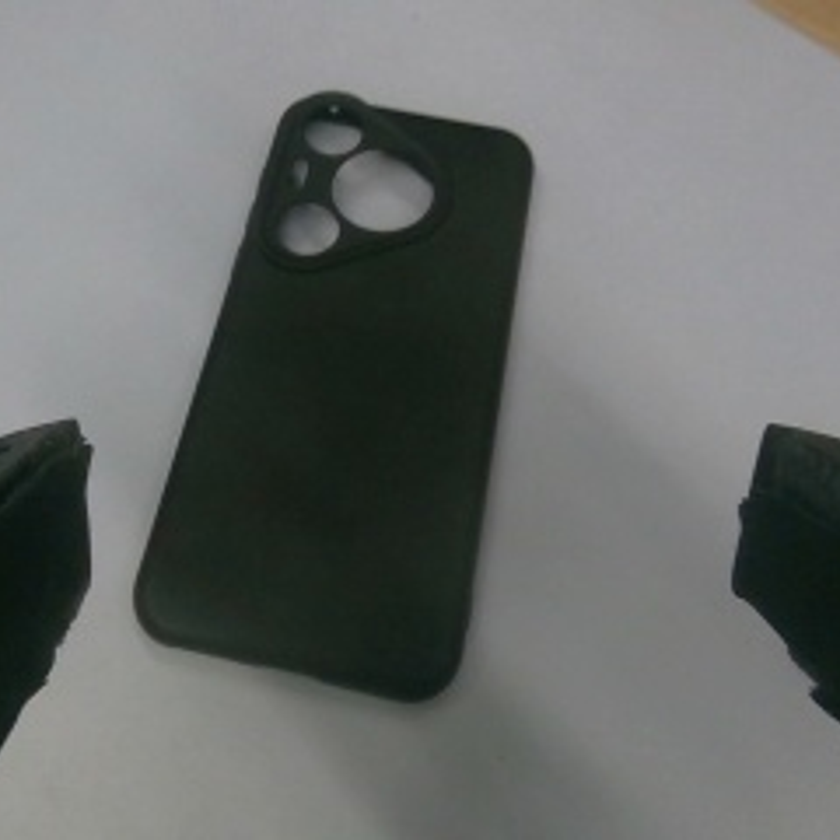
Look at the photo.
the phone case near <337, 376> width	7.6 centimeters
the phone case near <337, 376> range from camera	19.5 centimeters
